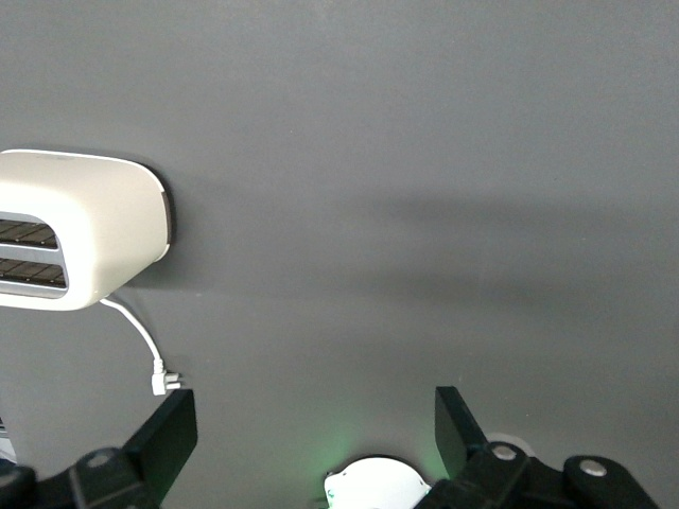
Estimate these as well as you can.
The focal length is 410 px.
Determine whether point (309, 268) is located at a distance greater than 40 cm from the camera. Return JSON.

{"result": true}

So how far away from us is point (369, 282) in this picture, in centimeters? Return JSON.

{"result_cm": 53.4}

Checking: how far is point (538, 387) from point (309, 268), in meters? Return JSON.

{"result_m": 0.359}

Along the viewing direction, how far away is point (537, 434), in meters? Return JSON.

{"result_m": 0.601}

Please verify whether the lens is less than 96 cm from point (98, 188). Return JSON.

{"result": true}

